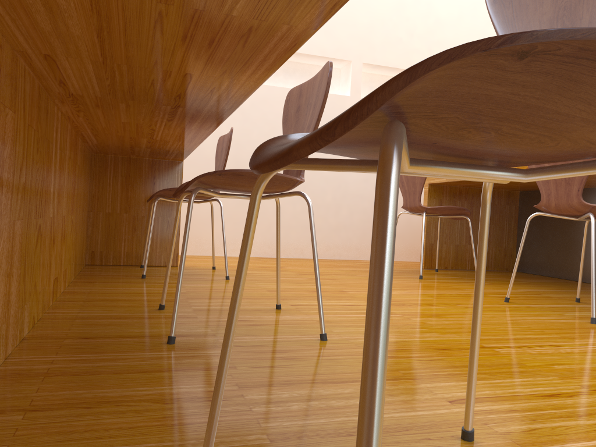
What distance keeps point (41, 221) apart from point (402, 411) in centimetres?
96

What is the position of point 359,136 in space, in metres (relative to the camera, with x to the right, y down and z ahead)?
(0.05, -0.06, 0.38)

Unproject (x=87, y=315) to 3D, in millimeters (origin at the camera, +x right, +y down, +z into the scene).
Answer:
(-568, 247, 1388)

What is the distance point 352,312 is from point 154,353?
2.47 ft

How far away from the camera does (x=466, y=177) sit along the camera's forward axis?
1.54ft

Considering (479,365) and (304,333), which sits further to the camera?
(304,333)

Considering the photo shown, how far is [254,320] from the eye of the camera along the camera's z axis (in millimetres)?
1429

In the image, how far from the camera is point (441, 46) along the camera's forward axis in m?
4.03

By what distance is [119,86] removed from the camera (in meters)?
1.13

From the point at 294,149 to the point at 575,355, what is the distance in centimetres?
116

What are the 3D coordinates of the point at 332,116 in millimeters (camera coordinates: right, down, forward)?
(249, -780, 3767)

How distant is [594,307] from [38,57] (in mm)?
1713

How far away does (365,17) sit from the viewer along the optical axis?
12.6ft

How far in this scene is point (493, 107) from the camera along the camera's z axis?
31 centimetres

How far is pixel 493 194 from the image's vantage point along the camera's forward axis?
3519 millimetres

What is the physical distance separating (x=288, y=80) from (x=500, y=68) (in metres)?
3.76

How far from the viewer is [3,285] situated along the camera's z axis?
0.91 m

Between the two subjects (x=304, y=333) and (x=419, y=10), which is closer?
(x=304, y=333)

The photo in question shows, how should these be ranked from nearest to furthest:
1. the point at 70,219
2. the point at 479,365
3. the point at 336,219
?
1. the point at 479,365
2. the point at 70,219
3. the point at 336,219

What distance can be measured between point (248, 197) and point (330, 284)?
105 centimetres

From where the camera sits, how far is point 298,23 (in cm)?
71

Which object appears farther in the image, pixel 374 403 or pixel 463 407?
pixel 463 407

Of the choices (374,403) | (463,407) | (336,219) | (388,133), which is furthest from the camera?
(336,219)
